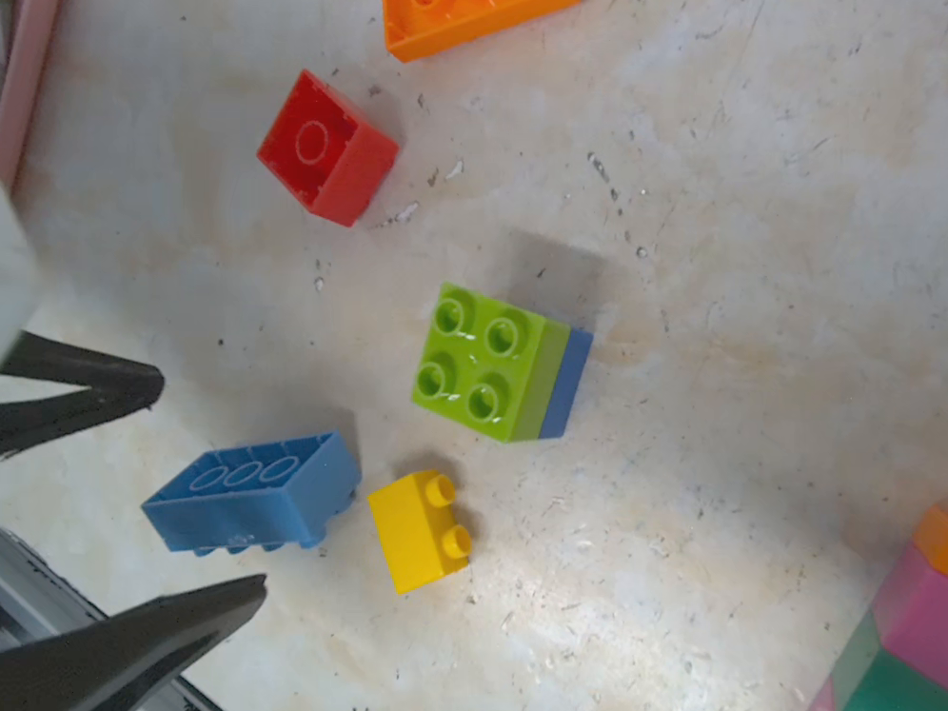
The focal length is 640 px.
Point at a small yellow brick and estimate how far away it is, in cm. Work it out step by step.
Position in the image: (425, 542)
Opposite edges: (381, 542), (455, 518)
Size in pixels = √((455 - 381)² + (542 - 518)²) = 78 px
Physical size ≈ 2.4 cm
Distance = focal length × physical size / size in pixels = 640 × 2.4 / 78 = 19.7 cm
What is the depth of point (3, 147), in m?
0.287
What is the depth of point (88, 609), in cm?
28.5
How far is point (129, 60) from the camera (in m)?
0.270
